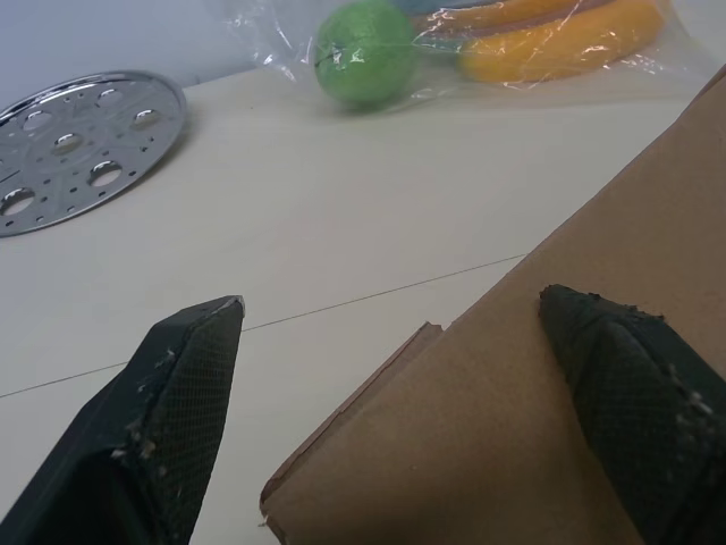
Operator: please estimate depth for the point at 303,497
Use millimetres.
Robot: It's roughly 86mm from the lens.
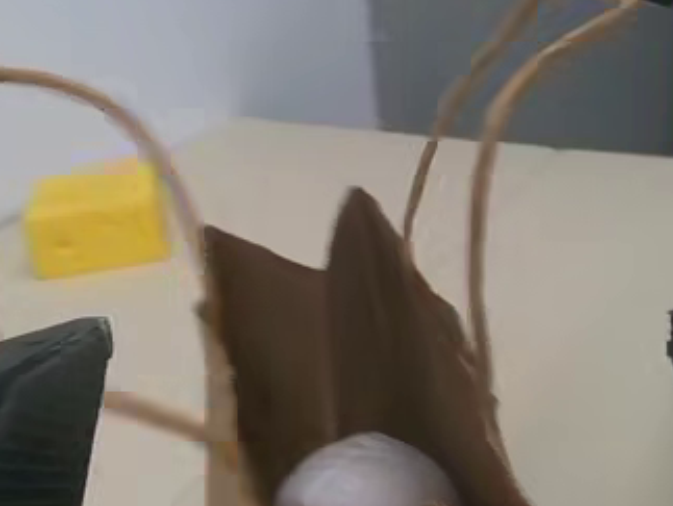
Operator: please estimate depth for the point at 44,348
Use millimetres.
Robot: It's roughly 84mm from the lens.
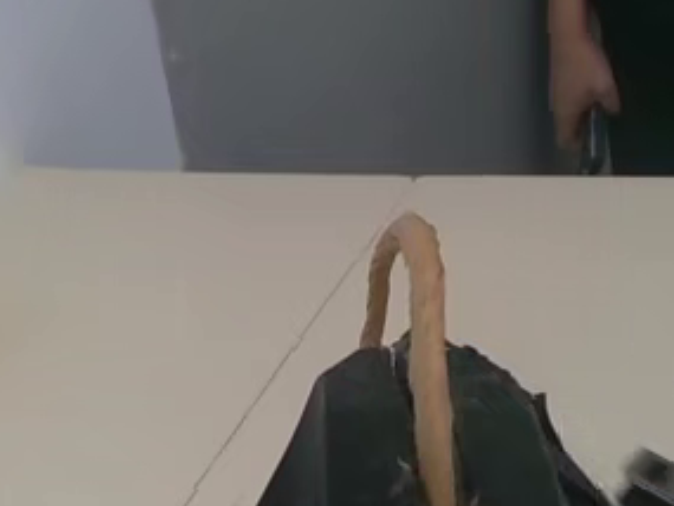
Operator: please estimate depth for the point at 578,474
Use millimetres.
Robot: It's roughly 71mm from the lens.
